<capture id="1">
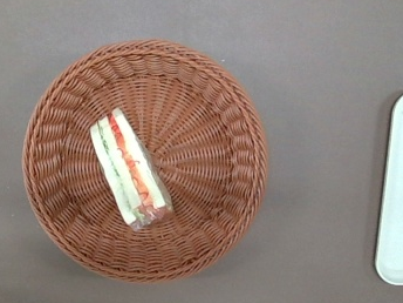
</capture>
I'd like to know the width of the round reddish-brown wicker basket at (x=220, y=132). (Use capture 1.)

29.2cm

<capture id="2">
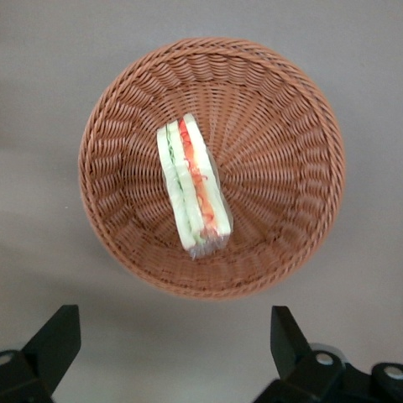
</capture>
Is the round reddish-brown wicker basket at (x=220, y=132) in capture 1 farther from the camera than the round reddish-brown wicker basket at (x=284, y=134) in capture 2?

yes

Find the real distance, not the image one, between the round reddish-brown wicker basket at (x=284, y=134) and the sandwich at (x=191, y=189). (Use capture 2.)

14.3cm

